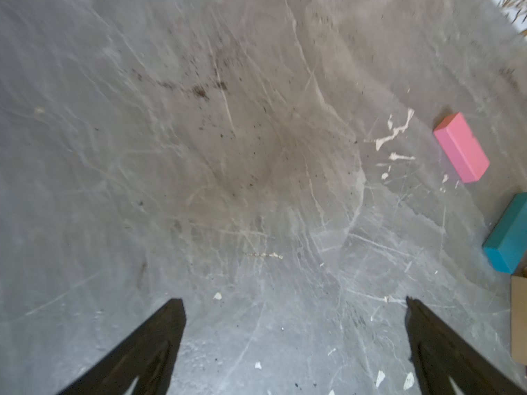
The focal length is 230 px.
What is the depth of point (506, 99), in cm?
28.3
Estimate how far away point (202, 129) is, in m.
0.154
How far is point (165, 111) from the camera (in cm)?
14.7
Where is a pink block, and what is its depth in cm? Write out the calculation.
Location: (453, 133)
Opposite edges: (445, 118), (479, 178)
Size in the image = √((479 - 445)² + (178 - 118)²) = 69 px
Physical size ≈ 6.4 cm
Depth = focal length × physical size / size in the image = 230 × 6.4 / 69 = 21.3 cm
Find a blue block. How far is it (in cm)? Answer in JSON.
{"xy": [506, 244], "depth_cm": 22.8}
